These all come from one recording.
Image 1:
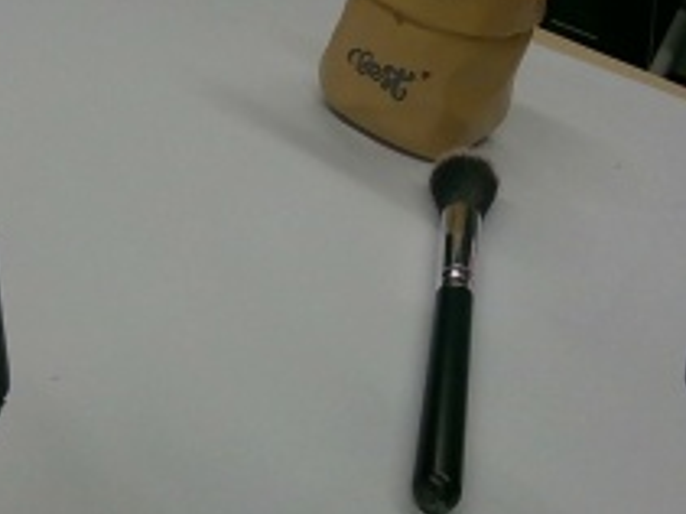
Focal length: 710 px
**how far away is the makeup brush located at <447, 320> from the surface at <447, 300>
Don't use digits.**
One centimetre

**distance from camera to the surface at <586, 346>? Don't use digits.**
Twenty-three centimetres

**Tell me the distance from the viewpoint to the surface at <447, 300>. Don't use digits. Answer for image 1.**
Twenty-two centimetres

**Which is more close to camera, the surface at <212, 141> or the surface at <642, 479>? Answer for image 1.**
The surface at <642, 479>

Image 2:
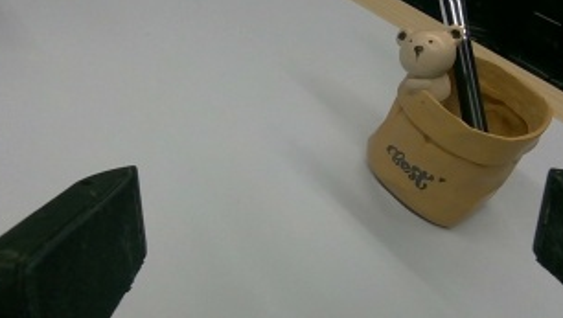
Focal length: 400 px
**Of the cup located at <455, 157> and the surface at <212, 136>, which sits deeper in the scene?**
The surface at <212, 136>

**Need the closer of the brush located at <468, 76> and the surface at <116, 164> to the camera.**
The brush located at <468, 76>

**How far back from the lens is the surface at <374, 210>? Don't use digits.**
Twenty-four centimetres

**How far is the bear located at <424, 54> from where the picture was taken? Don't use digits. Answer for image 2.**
Nineteen centimetres

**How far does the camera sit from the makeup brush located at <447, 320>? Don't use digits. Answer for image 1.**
Twenty-one centimetres

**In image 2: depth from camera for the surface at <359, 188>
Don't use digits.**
Twenty-five centimetres

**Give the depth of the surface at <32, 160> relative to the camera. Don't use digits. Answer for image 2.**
Twenty-five centimetres

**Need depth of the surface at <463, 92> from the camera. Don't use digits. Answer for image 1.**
Twenty-eight centimetres

